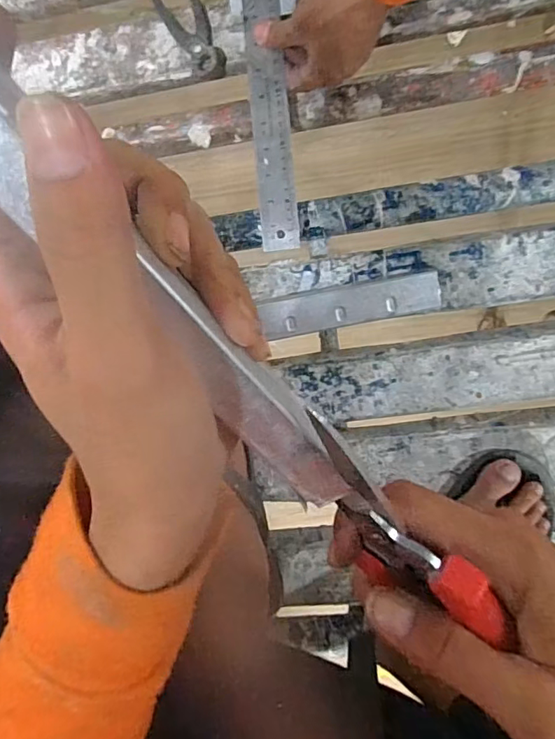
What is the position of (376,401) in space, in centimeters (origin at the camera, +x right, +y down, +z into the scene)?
(10.2, 3.1, 57.7)

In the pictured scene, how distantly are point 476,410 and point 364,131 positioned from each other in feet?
5.404

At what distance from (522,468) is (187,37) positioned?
1.799 feet

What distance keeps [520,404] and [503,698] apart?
1.373 feet

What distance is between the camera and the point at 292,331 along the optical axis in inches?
20.59

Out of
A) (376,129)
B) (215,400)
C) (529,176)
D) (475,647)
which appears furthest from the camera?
(376,129)

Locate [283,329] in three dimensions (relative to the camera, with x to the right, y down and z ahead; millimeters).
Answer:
(4, -42, 522)

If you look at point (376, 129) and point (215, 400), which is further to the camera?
point (376, 129)

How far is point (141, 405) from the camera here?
133 mm

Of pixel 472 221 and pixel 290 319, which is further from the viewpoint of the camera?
pixel 472 221

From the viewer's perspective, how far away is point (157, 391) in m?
0.131

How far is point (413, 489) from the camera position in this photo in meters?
0.219

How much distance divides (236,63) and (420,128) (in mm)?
1691

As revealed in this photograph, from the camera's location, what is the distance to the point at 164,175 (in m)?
0.144

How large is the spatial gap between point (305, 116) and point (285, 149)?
0.184 ft

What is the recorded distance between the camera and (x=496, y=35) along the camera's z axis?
1.823 m

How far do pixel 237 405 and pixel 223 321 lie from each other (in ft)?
0.092

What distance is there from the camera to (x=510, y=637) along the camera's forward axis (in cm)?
20.9

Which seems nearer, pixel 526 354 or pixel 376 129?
pixel 526 354

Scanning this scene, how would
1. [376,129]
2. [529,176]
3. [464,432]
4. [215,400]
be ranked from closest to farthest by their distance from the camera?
[215,400]
[529,176]
[464,432]
[376,129]

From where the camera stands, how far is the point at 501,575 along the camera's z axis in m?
0.207

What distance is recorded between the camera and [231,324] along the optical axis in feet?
0.516

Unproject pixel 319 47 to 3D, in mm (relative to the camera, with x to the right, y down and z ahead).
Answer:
(36, -277, 425)
